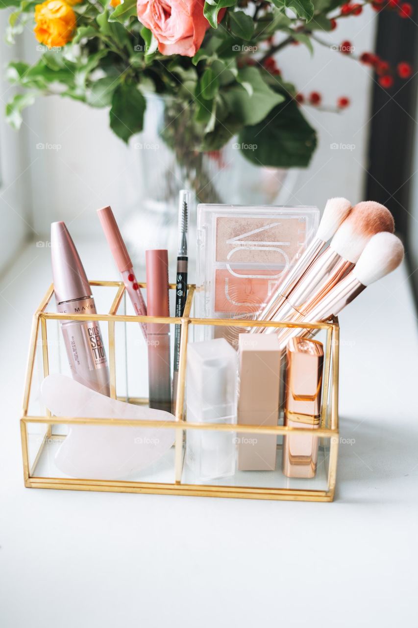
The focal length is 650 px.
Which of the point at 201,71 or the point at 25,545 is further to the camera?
the point at 201,71

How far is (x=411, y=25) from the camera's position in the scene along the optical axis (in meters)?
0.86

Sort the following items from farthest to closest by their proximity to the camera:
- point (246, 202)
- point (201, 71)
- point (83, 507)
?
point (246, 202) → point (201, 71) → point (83, 507)

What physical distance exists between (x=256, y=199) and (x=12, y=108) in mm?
317

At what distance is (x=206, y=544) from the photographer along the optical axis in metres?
0.36

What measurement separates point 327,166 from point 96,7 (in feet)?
1.46

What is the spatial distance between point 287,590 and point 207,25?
40 centimetres

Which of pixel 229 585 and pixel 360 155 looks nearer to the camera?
pixel 229 585

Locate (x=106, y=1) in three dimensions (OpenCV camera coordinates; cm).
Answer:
(-8, -25, 52)

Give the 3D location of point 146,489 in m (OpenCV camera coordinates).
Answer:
(-0.04, 0.11, 0.39)

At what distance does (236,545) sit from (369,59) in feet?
1.85

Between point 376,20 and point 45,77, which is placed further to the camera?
point 376,20

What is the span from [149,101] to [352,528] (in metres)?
0.45

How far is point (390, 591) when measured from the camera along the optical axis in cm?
33

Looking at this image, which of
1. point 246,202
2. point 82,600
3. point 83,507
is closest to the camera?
point 82,600

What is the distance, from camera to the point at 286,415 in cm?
39

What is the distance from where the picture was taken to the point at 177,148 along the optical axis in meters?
0.67

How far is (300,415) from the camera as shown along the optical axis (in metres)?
0.39

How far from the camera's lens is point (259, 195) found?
84 centimetres

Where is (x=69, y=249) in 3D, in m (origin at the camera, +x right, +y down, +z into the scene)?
(-0.09, -0.04, 0.42)

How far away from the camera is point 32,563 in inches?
13.6

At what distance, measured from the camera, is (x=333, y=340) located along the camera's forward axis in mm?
389

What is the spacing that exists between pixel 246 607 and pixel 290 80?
0.74 meters
